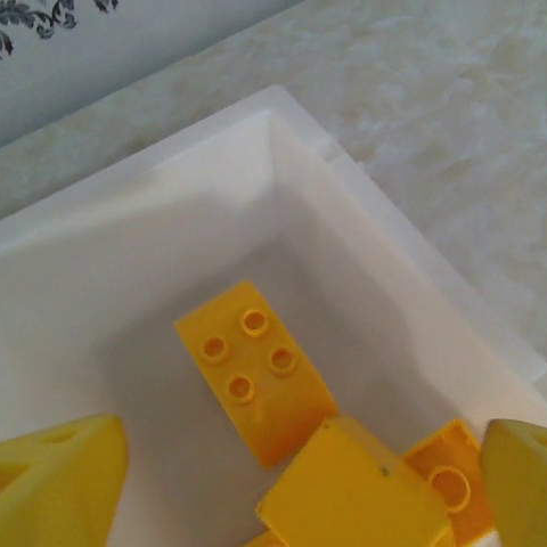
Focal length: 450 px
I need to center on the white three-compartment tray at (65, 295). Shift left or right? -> Pretty sure it's left.
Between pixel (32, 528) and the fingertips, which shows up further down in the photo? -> Pixel (32, 528) is further down in the photo.
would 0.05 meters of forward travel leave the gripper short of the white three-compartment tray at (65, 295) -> yes
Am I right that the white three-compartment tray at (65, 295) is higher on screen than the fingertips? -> Yes.
